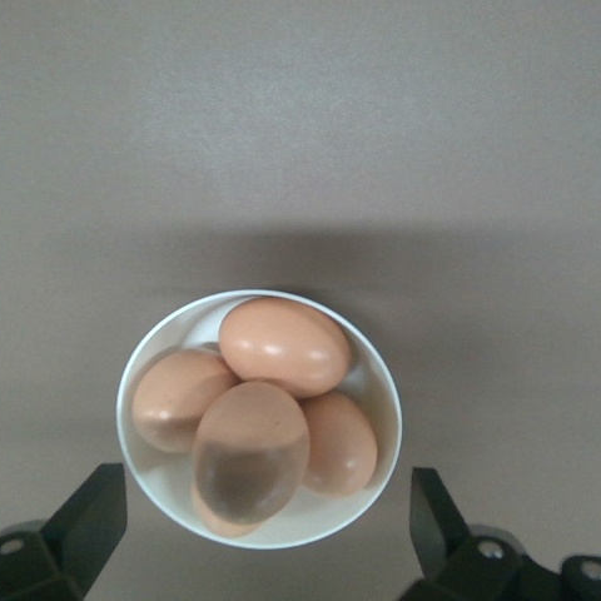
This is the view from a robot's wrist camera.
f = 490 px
Prompt: What's the distance from the claw tips to the bowl at [311, 516] (cm)?
Response: About 6.5 cm.

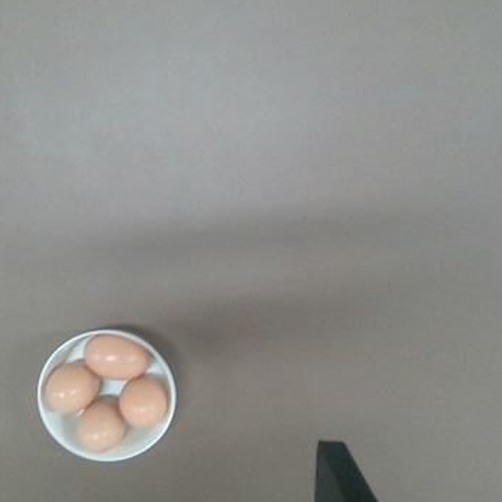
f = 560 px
Prompt: What's the distance from the claw tips to the bowl at [138, 441] (cm)?
Response: About 35.1 cm.

